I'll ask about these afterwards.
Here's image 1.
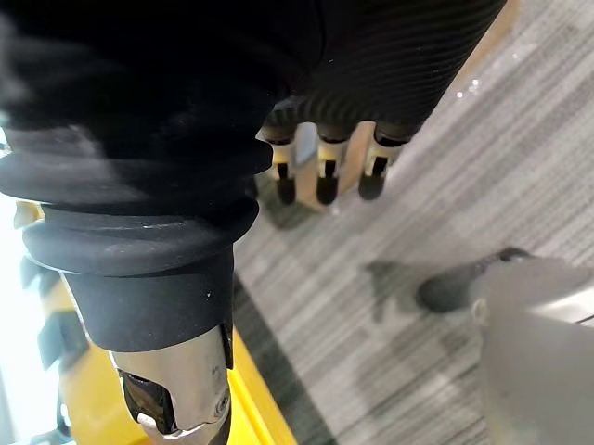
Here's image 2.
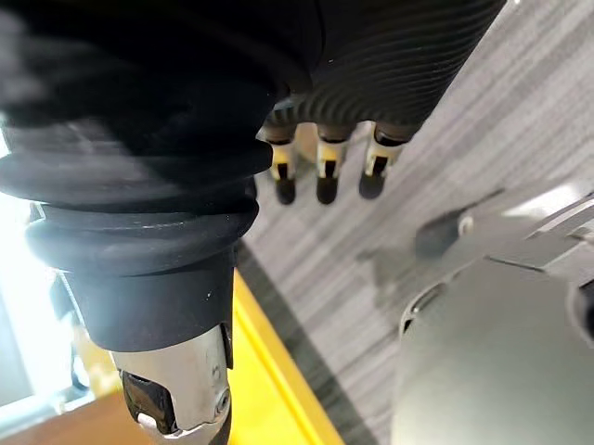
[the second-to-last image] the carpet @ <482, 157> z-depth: 504 mm
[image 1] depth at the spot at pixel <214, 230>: 65 mm
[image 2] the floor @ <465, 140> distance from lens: 514 mm
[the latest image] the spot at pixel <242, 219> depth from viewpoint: 69 mm
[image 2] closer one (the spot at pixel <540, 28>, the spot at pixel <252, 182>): the spot at pixel <252, 182>
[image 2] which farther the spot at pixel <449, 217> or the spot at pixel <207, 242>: the spot at pixel <449, 217>
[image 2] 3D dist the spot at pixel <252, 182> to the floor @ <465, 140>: 570 mm
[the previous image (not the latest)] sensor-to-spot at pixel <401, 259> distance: 544 mm
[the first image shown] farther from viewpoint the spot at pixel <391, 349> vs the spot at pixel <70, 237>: the spot at pixel <391, 349>
